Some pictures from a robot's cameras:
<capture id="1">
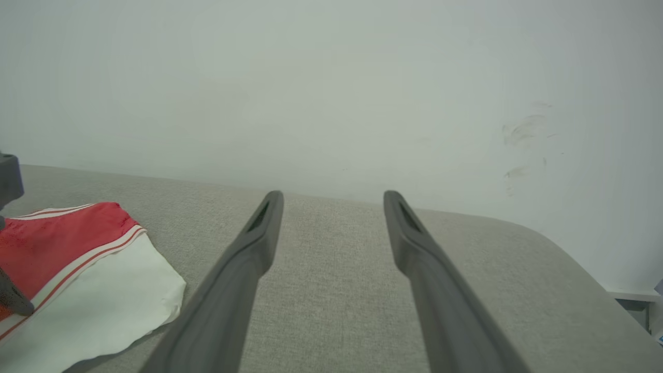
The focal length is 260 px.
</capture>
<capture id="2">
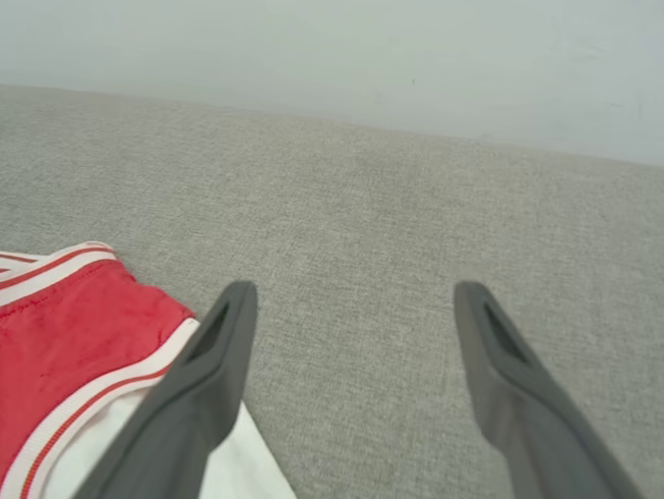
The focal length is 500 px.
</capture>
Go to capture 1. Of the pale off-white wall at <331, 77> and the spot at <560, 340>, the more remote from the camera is the pale off-white wall at <331, 77>.
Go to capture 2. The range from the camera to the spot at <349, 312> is 24 centimetres.
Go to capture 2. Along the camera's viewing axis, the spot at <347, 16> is 54 centimetres out.
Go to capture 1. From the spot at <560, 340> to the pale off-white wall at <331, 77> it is 50 centimetres.
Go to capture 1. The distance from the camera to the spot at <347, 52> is 48 centimetres.
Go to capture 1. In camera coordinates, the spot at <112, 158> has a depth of 65 centimetres.
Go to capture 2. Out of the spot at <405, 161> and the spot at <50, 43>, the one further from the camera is the spot at <50, 43>.
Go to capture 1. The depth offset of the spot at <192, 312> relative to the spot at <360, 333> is -14 centimetres.
